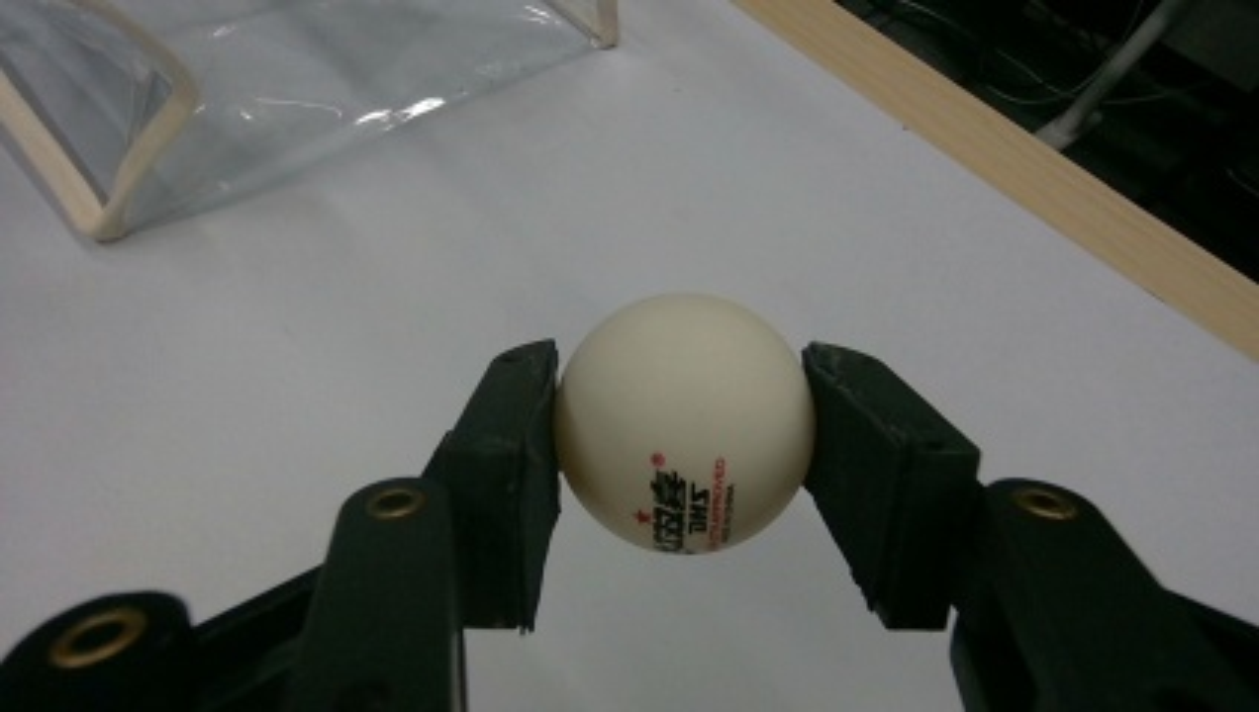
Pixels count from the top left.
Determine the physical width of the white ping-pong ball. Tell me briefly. The white ping-pong ball is approximately 34 millimeters in width.
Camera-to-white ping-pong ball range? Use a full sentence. The distance from the camera to the white ping-pong ball is 80 millimeters.
